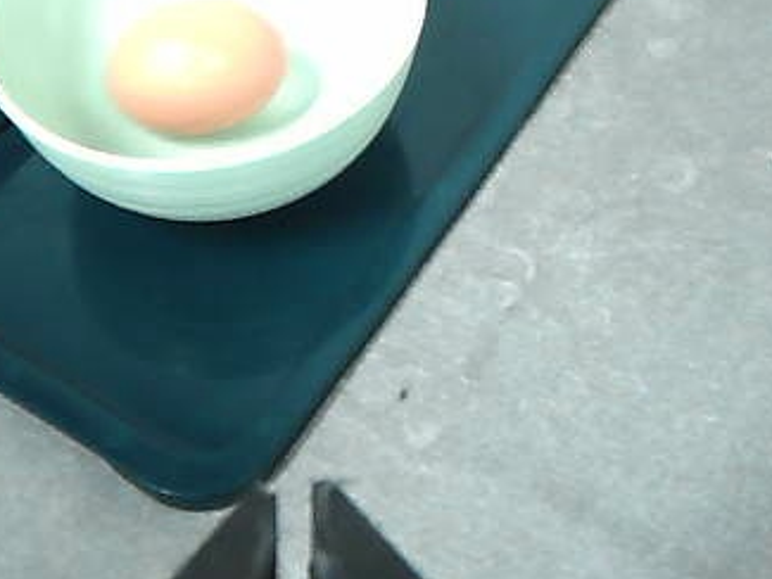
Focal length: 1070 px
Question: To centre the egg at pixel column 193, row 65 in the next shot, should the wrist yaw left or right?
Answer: left

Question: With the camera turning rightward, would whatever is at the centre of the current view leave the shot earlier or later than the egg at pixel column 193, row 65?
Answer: later

